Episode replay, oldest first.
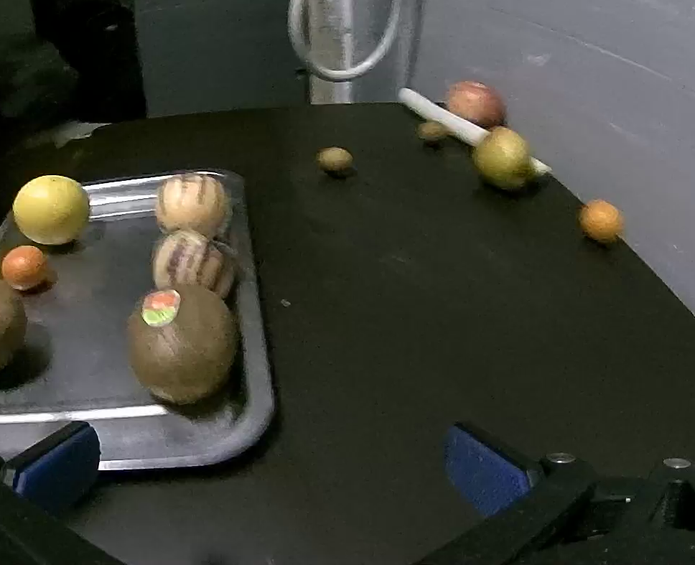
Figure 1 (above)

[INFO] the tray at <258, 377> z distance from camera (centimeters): 26.2
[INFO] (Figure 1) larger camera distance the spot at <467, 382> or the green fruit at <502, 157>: green fruit at <502, 157>
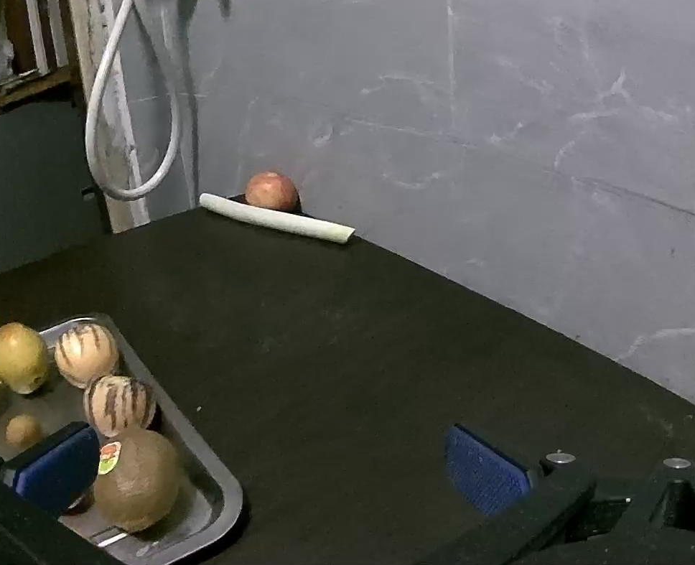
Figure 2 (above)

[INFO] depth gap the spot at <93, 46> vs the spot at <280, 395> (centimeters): 38.6
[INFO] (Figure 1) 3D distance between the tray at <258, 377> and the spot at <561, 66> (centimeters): 40.8
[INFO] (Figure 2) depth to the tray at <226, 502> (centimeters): 29.2
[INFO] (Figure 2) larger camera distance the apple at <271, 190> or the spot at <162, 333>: apple at <271, 190>
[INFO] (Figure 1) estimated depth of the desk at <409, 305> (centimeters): 33.3
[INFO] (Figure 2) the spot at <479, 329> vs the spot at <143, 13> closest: spot at <479, 329>
